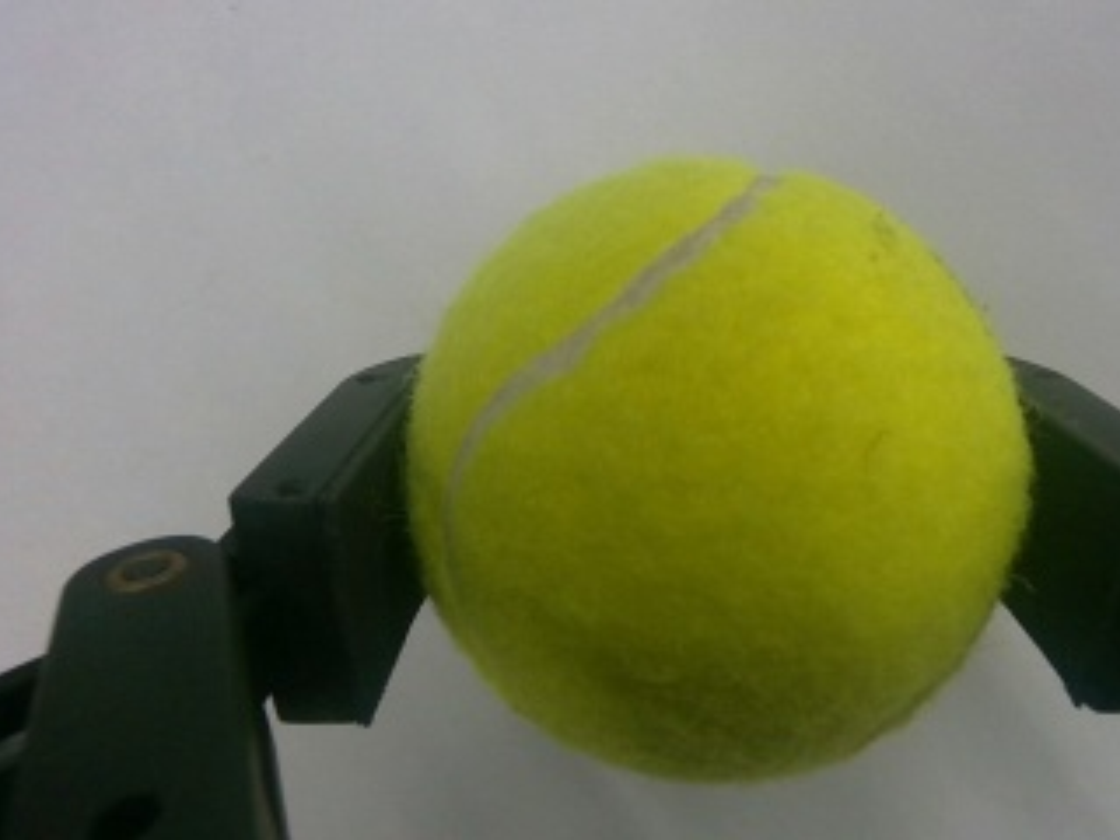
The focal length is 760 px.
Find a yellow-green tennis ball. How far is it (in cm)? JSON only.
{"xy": [719, 456], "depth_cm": 6.6}
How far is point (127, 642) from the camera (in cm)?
6.1
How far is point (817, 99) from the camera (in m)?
0.150
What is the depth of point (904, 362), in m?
0.069
